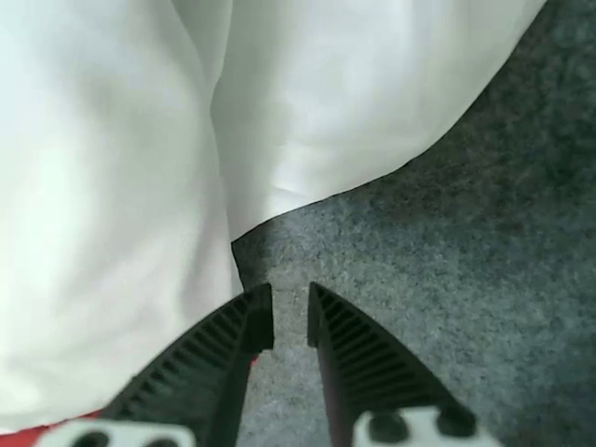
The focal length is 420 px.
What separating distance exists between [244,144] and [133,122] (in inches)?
2.60

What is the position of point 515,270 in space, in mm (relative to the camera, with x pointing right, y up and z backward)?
(80, -17, -155)

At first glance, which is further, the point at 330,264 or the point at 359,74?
the point at 330,264

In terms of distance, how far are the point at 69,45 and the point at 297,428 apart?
16.9cm

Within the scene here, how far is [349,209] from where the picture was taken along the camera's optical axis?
0.165 m

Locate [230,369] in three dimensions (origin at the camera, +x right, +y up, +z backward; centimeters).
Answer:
(-1.4, -3.1, -9.1)

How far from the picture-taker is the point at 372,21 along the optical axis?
137 millimetres

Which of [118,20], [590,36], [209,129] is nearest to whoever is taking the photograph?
[118,20]

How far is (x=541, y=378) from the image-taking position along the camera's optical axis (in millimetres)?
159

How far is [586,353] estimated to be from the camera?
15.4 cm

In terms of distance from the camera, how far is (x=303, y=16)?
0.462ft

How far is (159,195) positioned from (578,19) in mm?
145

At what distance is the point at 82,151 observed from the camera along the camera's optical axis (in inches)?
3.70

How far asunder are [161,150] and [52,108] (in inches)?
0.95

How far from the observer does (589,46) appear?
0.454 feet

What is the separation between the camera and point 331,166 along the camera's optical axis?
15.9cm

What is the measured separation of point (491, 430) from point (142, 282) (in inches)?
5.63

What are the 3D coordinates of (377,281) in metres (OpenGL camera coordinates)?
(0.032, -0.023, -0.167)

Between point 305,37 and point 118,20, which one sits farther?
point 305,37

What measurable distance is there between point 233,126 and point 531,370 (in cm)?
14.5

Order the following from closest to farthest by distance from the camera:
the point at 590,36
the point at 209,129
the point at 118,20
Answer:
the point at 118,20, the point at 209,129, the point at 590,36

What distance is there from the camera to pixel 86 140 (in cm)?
9.3
